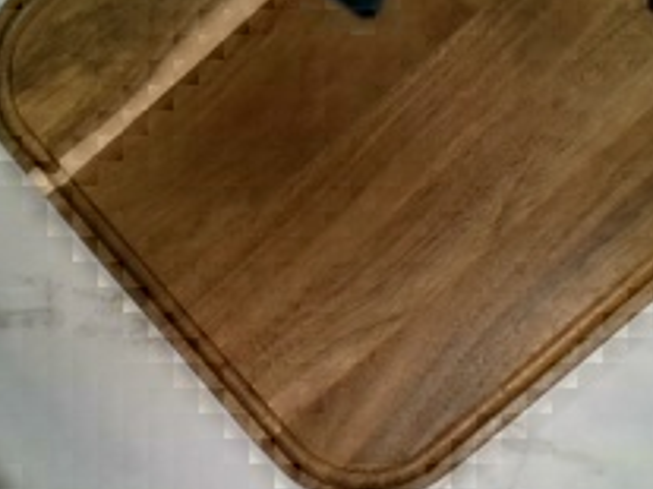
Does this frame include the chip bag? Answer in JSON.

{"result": false}

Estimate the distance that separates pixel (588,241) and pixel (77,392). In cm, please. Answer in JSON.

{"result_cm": 25.4}

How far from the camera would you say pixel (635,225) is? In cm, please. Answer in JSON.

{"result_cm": 44.2}

